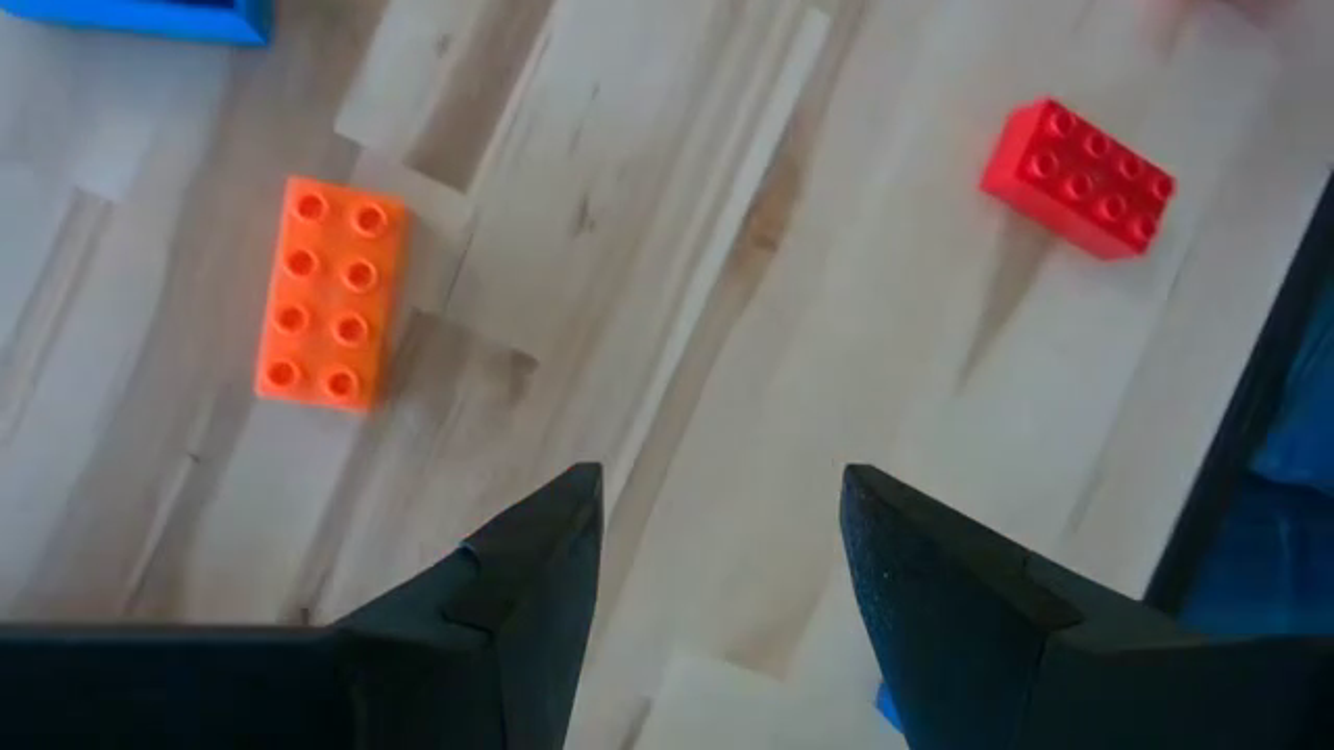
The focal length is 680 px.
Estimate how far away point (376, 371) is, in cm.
20.0
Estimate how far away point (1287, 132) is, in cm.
28.3
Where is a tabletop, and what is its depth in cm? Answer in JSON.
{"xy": [628, 251], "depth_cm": 23.1}
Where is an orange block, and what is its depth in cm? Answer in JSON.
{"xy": [330, 288], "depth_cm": 19.4}
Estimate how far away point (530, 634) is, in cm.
6.5
